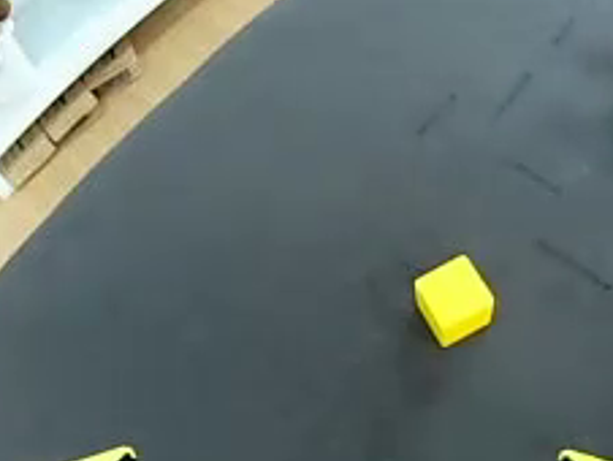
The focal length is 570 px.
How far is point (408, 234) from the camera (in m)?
0.329
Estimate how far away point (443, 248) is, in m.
0.322
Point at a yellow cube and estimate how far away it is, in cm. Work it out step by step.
Pixel: (454, 294)
Edge pixels: (436, 266), (472, 331)
Size in pixels = √((472 − 436)² + (331 − 266)²) = 74 px
Real size ≈ 3.7 cm
Distance = focal length × real size ÷ size in pixels = 570 × 3.7 ÷ 74 = 28.5 cm
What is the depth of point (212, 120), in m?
0.396
